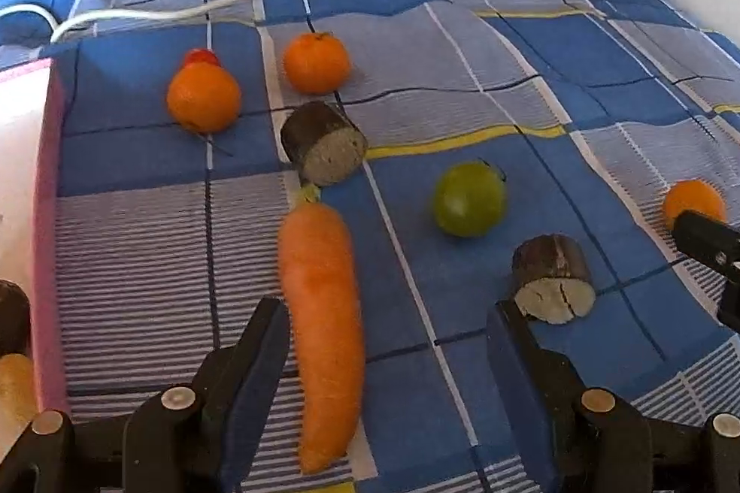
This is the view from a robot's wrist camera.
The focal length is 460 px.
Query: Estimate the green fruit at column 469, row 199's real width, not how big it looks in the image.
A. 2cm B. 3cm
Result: B. 3cm
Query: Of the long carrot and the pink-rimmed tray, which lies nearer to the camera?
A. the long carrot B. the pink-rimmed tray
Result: A. the long carrot
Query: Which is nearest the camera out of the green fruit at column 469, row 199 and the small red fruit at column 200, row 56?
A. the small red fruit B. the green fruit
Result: B. the green fruit
